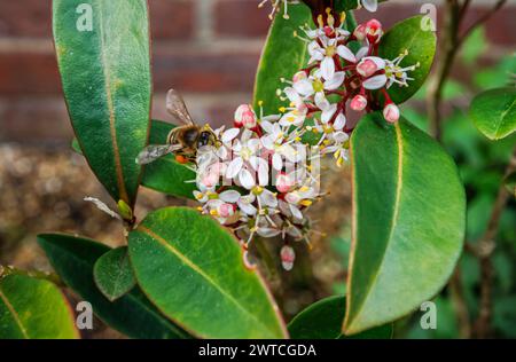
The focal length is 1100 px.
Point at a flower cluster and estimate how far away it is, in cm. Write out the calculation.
Position in the image: (279, 143)
Opposite edges: (228, 226), (380, 24)
Size in the image = sqrt((380 - 228)^2 + (226 - 24)^2) = 253 px
Physical size: about 5.8 cm
Distance from the camera = focal length * physical size / size in the image = 1100 * 5.8 / 253 = 25.2 cm
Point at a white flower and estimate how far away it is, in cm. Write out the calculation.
Position in the image: (245, 160)
Opposite edges: (243, 139), (250, 188)
Size in the image = sqrt((250 - 243)^2 + (188 - 139)^2) = 49 px
Physical size: about 1.1 cm
Distance from the camera = focal length * physical size / size in the image = 1100 * 1.1 / 49 = 24.7 cm
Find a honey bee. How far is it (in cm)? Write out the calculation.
Position in the image: (180, 135)
Opposite edges: (143, 164), (193, 120)
Size in the image = sqrt((193 - 143)^2 + (164 - 120)^2) = 67 px
Physical size: about 1.5 cm
Distance from the camera = focal length * physical size / size in the image = 1100 * 1.5 / 67 = 24.6 cm
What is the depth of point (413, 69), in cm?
25.1
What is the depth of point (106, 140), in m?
0.266
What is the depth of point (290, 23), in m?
0.274
